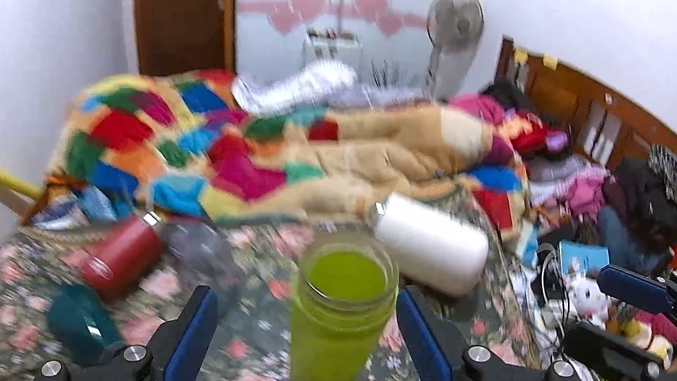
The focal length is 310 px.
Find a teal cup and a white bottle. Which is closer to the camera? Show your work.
Teal cup: at (81, 324), depth ~ 22.4 cm
White bottle: at (430, 250), depth ~ 31.3 cm
Compare the depths: 22.4 < 31.3
Closer to the camera: teal cup
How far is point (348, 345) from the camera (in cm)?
15.8
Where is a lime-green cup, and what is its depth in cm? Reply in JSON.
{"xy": [339, 321], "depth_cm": 14.8}
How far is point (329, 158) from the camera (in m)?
0.715
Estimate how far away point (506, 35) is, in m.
1.262
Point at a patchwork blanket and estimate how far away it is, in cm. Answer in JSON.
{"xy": [256, 153], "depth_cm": 73.2}
